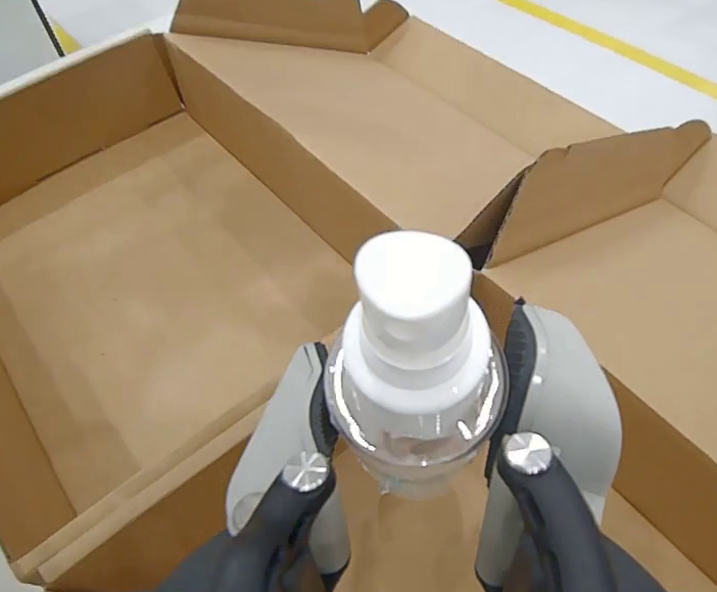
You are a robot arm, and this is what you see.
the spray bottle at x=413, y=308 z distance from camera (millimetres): 79
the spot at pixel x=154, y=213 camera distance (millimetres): 380
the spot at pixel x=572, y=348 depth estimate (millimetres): 105
